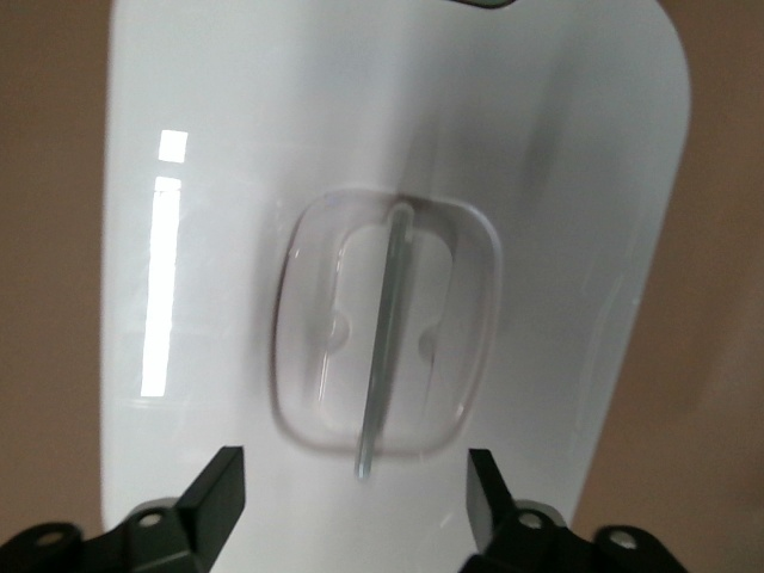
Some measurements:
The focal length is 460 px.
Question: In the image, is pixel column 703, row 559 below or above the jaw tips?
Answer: below

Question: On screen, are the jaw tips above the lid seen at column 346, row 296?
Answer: no

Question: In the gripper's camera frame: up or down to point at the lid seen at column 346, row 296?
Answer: up

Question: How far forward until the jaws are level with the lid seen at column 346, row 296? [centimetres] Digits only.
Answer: 6.6

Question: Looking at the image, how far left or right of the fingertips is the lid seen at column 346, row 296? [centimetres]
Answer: left by 0.9

